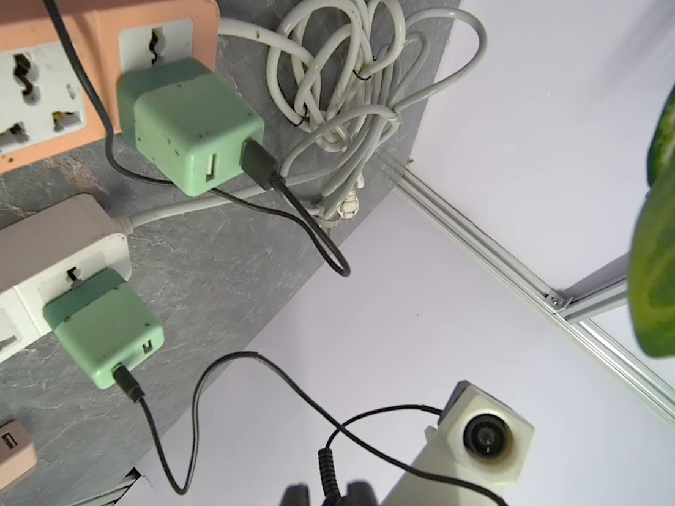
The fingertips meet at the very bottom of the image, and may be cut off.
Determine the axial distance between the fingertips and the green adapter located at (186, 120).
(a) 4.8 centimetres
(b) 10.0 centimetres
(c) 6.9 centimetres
b
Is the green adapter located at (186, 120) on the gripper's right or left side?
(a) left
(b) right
a
